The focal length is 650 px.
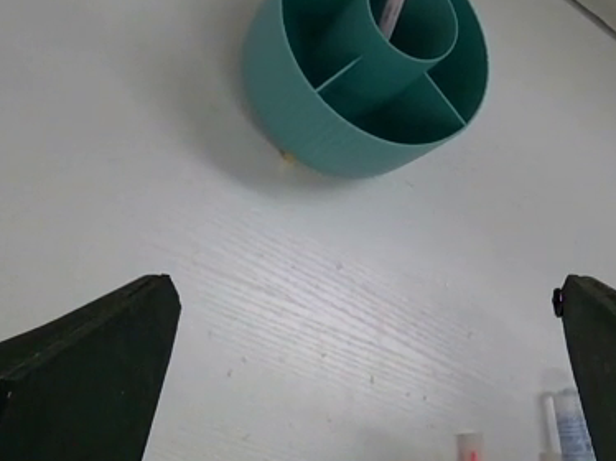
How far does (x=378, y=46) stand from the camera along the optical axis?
362mm

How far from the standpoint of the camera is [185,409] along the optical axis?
38.8cm

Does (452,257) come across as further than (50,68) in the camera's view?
Yes

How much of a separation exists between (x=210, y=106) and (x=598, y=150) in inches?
14.46

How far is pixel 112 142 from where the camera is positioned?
1.333ft

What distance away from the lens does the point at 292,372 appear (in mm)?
417

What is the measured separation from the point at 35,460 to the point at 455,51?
1.305ft

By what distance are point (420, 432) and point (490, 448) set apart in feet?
0.200

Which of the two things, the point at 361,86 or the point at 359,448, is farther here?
the point at 359,448

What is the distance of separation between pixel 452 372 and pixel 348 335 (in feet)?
0.287

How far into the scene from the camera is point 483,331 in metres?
0.481

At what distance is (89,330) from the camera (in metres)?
0.114

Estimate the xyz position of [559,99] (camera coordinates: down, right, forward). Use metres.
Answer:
(-0.122, 0.233, 0.572)

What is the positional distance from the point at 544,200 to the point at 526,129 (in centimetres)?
6.5

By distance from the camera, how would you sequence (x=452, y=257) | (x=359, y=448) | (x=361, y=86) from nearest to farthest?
(x=361, y=86) → (x=359, y=448) → (x=452, y=257)

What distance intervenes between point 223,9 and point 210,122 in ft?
0.282

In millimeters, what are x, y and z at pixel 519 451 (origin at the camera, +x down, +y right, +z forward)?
(167, 158, 469)

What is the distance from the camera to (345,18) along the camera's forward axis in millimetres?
381

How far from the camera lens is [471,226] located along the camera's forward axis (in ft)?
1.636

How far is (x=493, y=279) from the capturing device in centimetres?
49.5

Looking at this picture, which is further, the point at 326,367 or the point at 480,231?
the point at 480,231

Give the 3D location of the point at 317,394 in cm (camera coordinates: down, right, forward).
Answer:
(10.6, 0.7, 42.0)

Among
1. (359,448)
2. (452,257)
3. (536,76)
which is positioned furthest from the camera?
(536,76)
